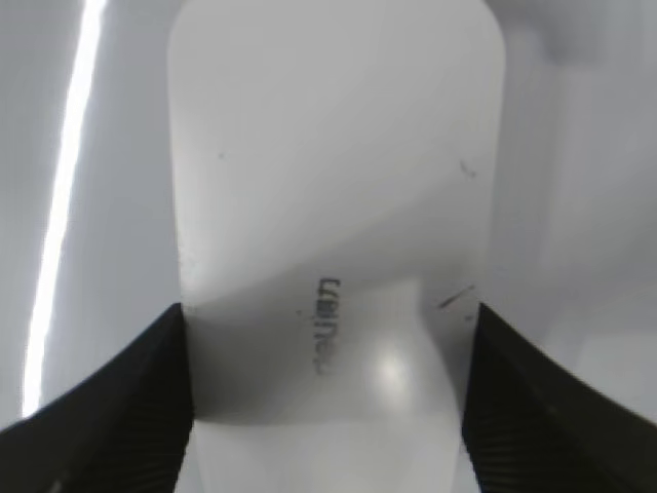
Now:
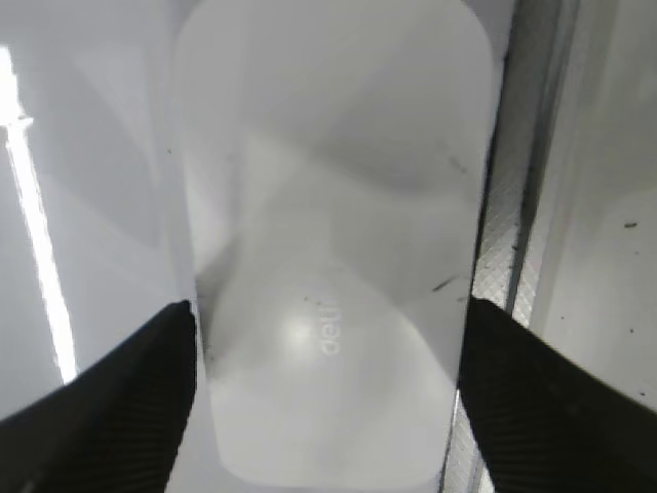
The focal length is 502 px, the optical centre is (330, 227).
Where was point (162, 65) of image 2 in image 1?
out of view
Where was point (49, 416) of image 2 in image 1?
on the gripper
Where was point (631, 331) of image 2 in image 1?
out of view
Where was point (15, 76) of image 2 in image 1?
out of view
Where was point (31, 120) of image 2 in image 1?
out of view
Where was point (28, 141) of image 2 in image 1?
out of view
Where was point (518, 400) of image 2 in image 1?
on the gripper
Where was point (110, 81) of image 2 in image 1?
out of view
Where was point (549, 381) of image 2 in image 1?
on the gripper
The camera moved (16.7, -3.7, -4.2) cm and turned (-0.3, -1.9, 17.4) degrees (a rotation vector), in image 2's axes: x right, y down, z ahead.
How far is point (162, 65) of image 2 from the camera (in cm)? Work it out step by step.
In image 1: out of view, so can't triangulate
Estimated depth: about 12.5 cm
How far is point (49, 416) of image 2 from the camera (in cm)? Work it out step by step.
In image 1: it moves with the camera, so can't triangulate
Estimated depth: about 7.3 cm
